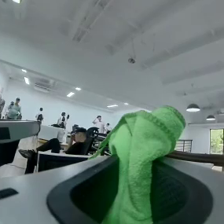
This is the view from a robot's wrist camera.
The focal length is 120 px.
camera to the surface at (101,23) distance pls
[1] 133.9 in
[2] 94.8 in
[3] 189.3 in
2
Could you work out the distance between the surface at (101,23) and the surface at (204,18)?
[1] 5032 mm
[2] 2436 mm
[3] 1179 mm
2
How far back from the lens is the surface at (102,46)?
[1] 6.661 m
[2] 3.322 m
2
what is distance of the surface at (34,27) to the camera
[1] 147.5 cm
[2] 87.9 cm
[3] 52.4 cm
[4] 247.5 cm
4
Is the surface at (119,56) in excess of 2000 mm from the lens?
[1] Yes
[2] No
1
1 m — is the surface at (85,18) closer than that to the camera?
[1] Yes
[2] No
2
